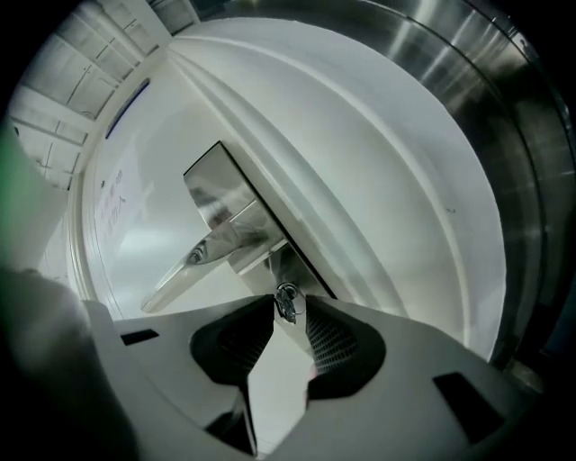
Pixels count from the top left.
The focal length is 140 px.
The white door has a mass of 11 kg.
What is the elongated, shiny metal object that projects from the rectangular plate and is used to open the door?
Handle
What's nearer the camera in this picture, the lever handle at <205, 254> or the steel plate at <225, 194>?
lever handle
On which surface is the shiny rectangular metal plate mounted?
The shiny rectangular metal plate is mounted on the white door.
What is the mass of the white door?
11 kg
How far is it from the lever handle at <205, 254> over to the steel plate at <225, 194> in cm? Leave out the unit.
8.1
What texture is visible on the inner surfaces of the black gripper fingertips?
Ridged
